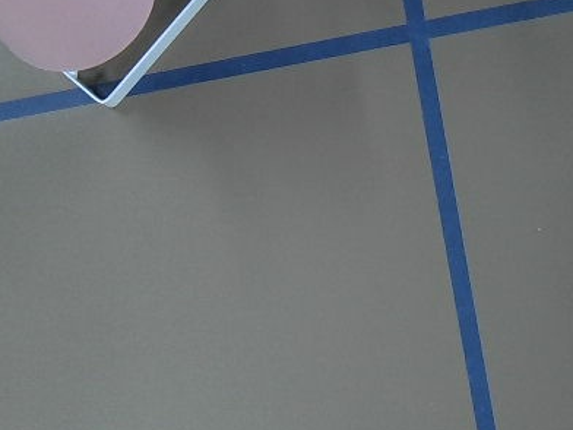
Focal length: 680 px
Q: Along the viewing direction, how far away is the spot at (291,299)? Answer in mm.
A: 371 mm
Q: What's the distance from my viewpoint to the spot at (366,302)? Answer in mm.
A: 368 mm
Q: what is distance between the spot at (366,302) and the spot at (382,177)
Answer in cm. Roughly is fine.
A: 7 cm
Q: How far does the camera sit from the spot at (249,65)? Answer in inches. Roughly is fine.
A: 15 in
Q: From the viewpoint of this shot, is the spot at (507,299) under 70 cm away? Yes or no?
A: Yes
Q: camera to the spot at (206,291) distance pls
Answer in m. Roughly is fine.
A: 0.38 m
